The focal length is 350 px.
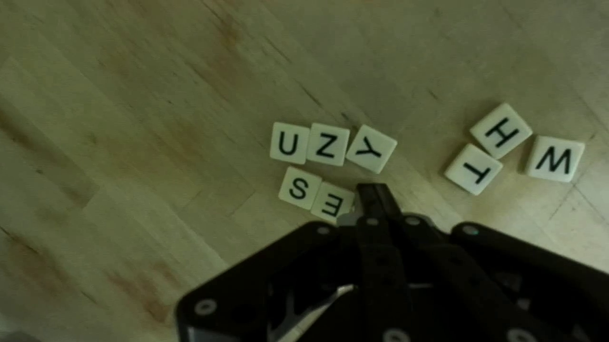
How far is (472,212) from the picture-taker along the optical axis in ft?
0.56

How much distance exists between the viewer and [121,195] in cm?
20.4

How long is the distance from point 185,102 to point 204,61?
0.02 m

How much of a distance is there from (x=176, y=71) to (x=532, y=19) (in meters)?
0.16

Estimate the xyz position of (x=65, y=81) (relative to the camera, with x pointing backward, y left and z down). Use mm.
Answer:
(-190, 131, -49)

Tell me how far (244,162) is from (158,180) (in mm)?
54

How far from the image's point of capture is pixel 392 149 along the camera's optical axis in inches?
6.53

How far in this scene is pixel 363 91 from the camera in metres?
0.16

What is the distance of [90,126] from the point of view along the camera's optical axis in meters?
0.20

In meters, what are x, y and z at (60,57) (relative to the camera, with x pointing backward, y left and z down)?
(-0.186, 0.131, -0.061)

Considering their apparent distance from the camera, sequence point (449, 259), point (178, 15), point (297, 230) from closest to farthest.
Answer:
point (449, 259)
point (297, 230)
point (178, 15)

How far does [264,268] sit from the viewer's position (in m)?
0.10

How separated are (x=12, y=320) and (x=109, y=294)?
9.1cm

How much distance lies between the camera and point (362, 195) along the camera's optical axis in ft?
0.50

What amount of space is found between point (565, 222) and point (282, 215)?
13.8 centimetres

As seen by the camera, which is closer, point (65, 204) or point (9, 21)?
point (9, 21)

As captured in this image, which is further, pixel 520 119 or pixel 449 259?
pixel 520 119

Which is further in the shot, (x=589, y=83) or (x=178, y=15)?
(x=178, y=15)

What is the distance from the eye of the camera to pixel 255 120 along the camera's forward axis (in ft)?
0.58

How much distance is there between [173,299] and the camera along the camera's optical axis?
0.722ft

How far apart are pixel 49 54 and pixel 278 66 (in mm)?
126

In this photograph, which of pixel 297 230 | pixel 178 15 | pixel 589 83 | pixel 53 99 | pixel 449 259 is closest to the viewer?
pixel 449 259

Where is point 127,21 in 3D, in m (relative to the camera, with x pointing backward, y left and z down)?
(-0.174, 0.090, -0.076)
